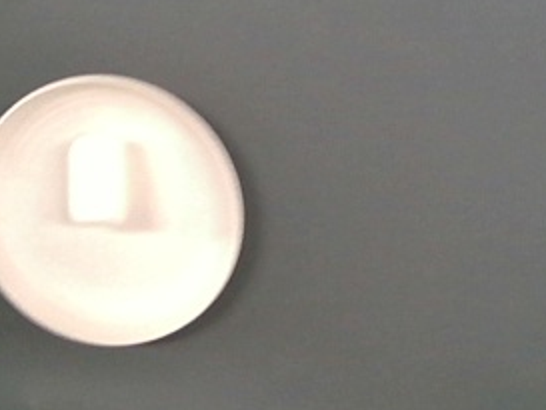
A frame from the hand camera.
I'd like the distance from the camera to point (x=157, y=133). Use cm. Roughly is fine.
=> Close to 55cm.
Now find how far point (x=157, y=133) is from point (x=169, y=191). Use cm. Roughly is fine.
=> Estimated: 4cm.
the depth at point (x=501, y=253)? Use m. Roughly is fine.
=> That's 0.56m.
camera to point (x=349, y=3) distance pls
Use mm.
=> Roughly 522mm.
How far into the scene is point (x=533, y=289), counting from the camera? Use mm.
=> Around 565mm.
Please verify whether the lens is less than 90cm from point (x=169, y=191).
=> Yep.
